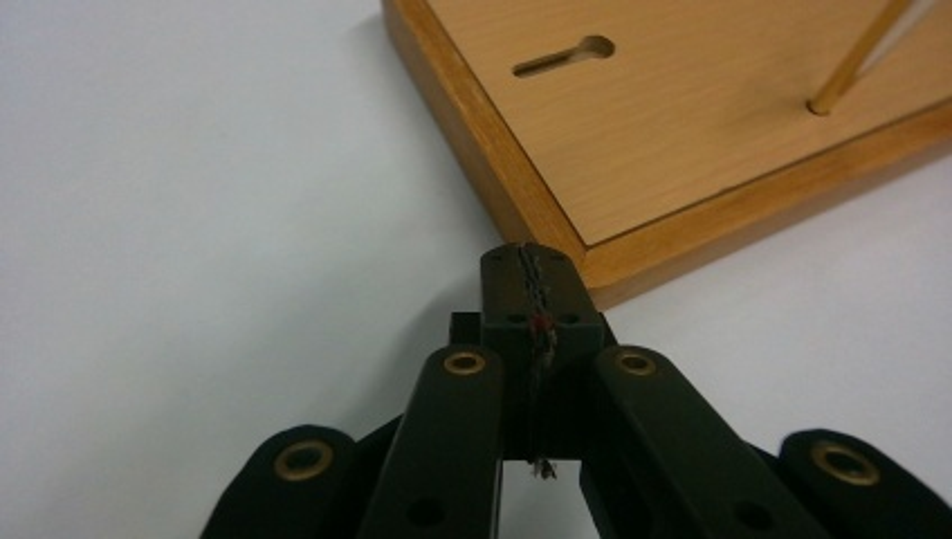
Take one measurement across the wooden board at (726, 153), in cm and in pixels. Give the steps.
True size ≈ 11.5 cm
Edges: (456, 153), (914, 153)
Size in the image = 914 − 456 = 458 px
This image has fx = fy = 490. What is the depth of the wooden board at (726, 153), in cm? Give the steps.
Distance = focal length × true size ÷ size in the image = 490 × 11.5 ÷ 458 = 12.3 cm
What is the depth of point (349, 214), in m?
0.131
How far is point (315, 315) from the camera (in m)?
0.118
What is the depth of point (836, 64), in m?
0.133
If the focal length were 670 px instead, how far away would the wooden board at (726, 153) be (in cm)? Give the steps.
Distance = focal length × true size ÷ size in the image = 670 × 11.5 ÷ 458 = 16.8 cm
